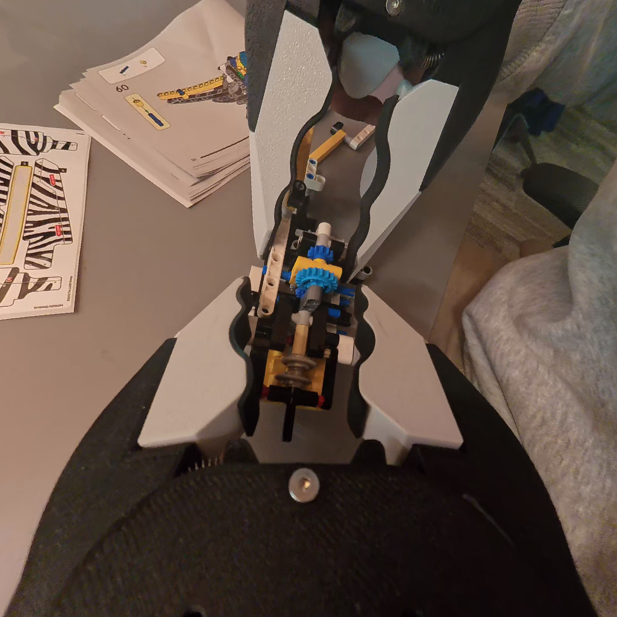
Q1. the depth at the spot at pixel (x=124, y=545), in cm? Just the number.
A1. 4.3

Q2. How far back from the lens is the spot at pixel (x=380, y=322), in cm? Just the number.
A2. 10.1

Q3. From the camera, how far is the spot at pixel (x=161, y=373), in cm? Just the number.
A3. 7.8

